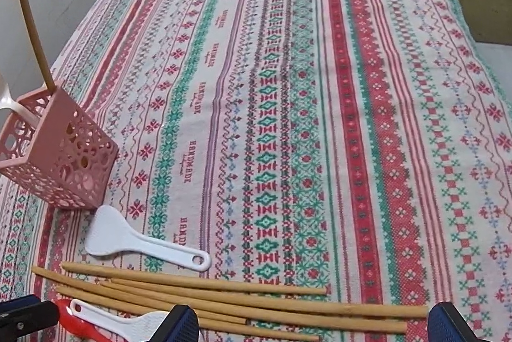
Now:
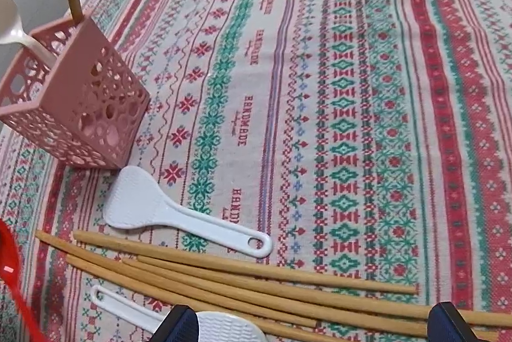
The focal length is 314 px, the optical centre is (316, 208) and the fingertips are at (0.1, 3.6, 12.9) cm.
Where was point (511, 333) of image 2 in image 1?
[424, 324]
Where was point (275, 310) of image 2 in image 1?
[214, 313]
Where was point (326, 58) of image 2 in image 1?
[254, 101]
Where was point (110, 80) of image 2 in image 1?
[83, 136]
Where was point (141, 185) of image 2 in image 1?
[112, 220]
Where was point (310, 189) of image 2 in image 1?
[239, 212]
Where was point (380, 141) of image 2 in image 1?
[296, 167]
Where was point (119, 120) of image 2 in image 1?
[93, 168]
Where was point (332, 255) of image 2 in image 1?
[258, 265]
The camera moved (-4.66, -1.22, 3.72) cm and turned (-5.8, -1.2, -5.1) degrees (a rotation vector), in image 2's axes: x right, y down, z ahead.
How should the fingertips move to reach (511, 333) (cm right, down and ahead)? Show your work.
Match in image 1: (424, 324)
Lens distortion: too large to triangulate
Depth ≈ 14.7 cm
Right of the camera ≈ 11.4 cm
Down from the camera ≈ 7.3 cm
Offset = (right, down, depth) − fingertips = (11.4, 7.3, 14.7) − (0.1, 3.6, 12.9) = (11.3, 3.7, 1.8) cm
Is that point where the fingertips would close? no
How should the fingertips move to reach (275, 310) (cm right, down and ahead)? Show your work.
Match in image 1: (214, 313)
Lens distortion: too large to triangulate
Depth ≈ 16.3 cm
Right of the camera ≈ -2.2 cm
Down from the camera ≈ 5.5 cm
Offset = (right, down, depth) − fingertips = (-2.2, 5.5, 16.3) − (0.1, 3.6, 12.9) = (-2.3, 1.9, 3.4) cm
Is that point where the fingertips would close? no
